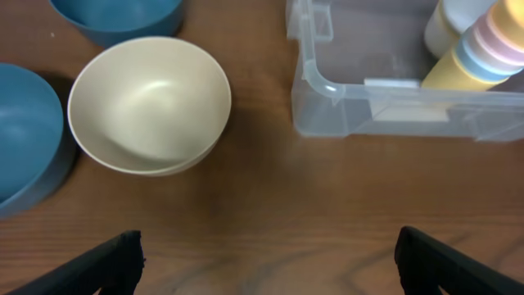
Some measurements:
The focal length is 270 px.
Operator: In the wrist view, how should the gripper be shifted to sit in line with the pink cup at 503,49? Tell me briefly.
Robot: Slide 25 cm to the right and 4 cm up.
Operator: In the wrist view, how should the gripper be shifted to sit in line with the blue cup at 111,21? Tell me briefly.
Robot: Slide 23 cm to the left and 7 cm up.
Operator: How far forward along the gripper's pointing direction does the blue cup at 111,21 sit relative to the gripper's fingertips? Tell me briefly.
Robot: Roughly 37 cm ahead of the tips.
